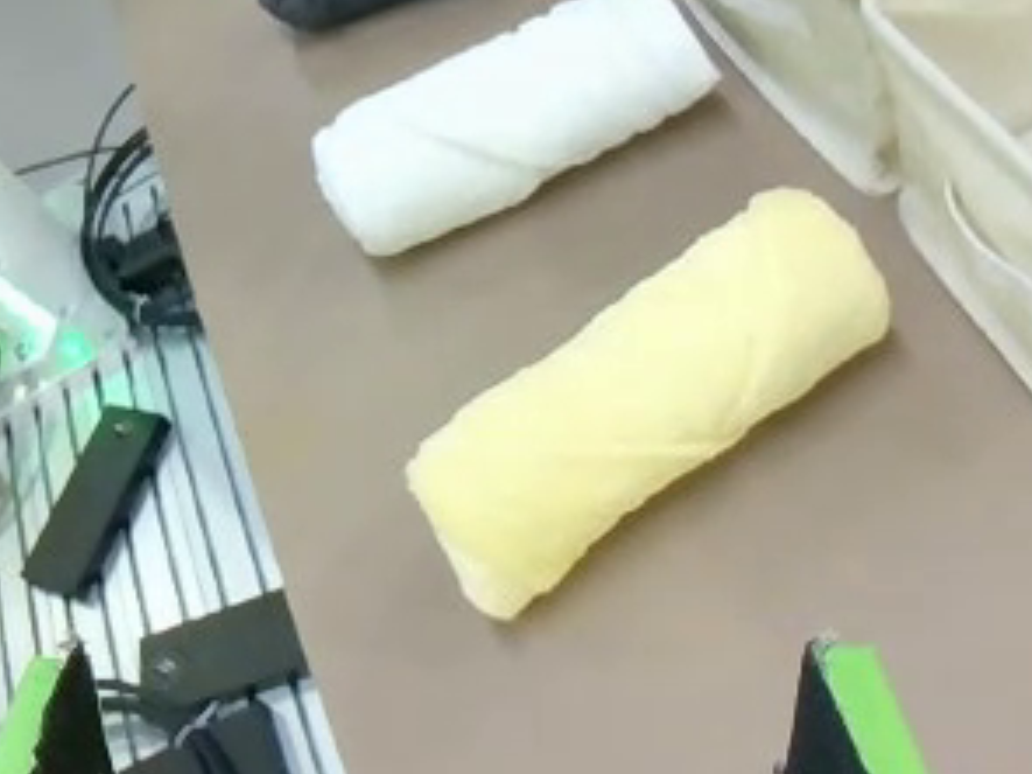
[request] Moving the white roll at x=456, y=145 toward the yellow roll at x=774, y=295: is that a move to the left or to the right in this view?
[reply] Right.
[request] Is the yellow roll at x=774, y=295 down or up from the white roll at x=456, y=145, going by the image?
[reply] Down.
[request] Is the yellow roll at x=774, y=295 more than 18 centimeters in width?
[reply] Nope.
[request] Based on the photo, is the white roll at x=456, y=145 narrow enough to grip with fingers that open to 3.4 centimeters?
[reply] Nope.
